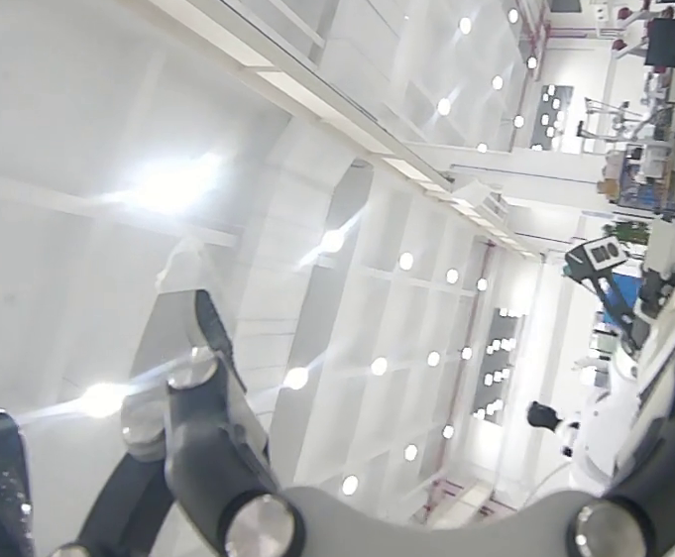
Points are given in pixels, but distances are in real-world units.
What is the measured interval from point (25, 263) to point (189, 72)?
1627 millimetres

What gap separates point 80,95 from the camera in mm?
3075

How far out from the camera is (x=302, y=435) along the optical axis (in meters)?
4.62

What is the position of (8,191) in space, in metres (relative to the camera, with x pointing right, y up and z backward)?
(-1.892, 0.499, -2.984)

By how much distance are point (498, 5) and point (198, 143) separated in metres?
4.27

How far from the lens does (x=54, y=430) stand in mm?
3307

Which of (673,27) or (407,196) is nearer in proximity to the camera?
(673,27)

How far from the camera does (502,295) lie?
252.64 inches

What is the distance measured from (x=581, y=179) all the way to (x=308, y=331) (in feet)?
11.41

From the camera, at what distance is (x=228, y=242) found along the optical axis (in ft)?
13.29

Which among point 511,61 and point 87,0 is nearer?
point 87,0

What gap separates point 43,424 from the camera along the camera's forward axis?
325.9cm

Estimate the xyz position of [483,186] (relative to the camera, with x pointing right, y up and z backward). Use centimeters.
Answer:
(171.2, 103.4, -522.4)

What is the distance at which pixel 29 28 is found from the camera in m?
2.78

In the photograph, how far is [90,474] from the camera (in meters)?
3.52

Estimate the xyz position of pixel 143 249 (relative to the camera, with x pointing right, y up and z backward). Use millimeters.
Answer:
(-1334, 209, -3605)

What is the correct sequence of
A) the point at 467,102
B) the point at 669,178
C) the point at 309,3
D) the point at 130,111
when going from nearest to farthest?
1. the point at 130,111
2. the point at 309,3
3. the point at 669,178
4. the point at 467,102

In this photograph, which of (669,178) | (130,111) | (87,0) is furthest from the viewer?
(669,178)

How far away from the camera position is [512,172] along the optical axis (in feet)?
17.59

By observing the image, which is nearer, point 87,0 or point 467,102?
point 87,0

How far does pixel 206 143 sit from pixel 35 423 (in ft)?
6.95

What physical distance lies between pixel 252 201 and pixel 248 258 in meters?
0.48

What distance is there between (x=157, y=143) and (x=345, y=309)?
2.25 meters
